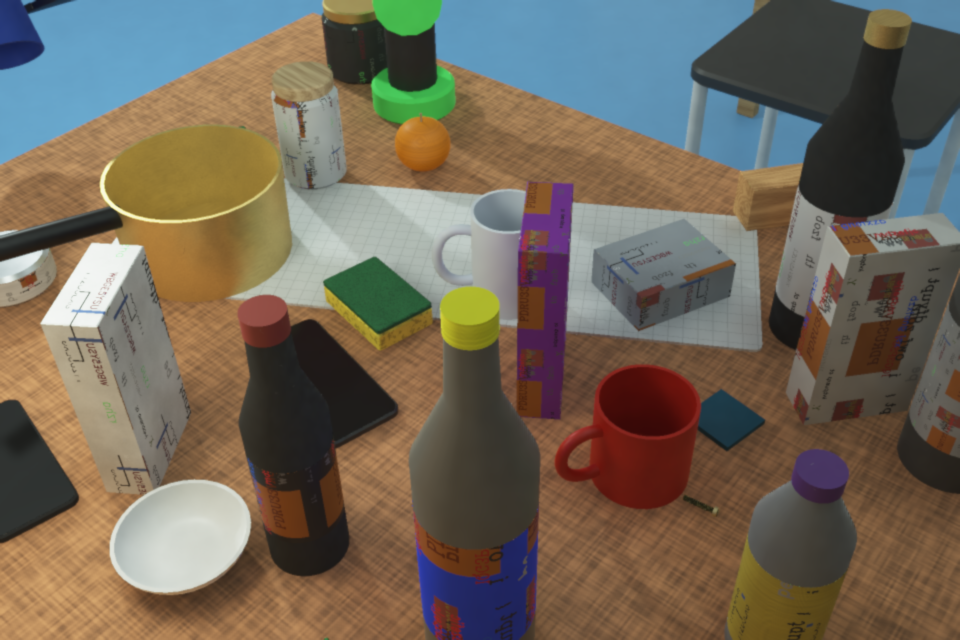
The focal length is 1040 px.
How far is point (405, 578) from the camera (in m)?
0.757
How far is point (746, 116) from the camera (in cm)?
262.8
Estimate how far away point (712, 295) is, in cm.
97.0
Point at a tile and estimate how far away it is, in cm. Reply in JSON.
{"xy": [727, 420], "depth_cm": 86.2}
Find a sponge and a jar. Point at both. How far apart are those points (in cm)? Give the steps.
Sponge: at (378, 302), depth: about 94.7 cm
Jar: at (308, 124), depth: about 107.4 cm
Offset across the image: about 20.5 cm
Depth offset = 107.4 - 94.7 = 12.7 cm
Total distance = sqrt(offset across the image^2 + depth offset^2) = sqrt(20.5^2 + 12.7^2) = 24.1 cm
